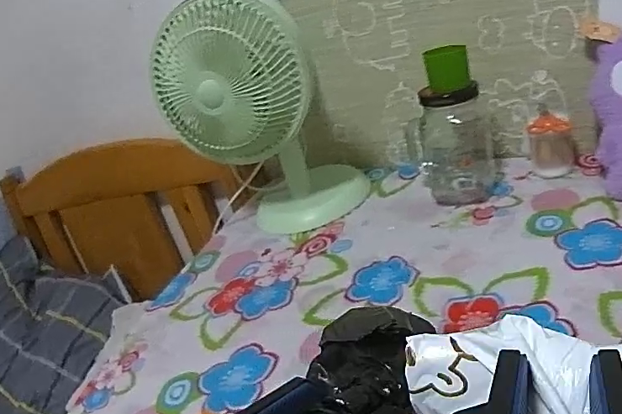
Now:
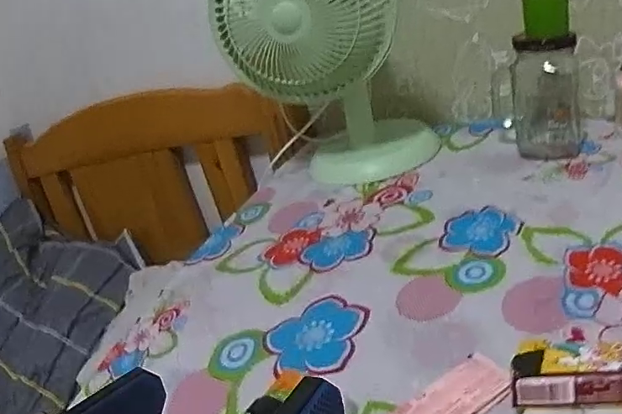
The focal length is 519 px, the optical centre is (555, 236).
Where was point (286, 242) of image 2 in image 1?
[226, 291]
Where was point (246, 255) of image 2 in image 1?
[194, 303]
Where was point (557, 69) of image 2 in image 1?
[464, 119]
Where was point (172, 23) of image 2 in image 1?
[138, 79]
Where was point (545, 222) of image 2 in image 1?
[438, 273]
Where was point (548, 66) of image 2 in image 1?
[453, 118]
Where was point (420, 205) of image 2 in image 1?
[339, 255]
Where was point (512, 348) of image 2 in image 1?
hidden
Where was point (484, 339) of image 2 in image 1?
hidden
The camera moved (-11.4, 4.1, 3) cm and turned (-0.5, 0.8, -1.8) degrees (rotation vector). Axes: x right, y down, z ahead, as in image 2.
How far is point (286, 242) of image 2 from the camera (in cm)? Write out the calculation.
In image 1: (226, 291)
Lens distortion: too large to triangulate
Depth by eye ≈ 46.9 cm
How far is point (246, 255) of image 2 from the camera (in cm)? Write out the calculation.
In image 1: (194, 303)
Lens distortion: too large to triangulate
Depth by eye ≈ 45.2 cm
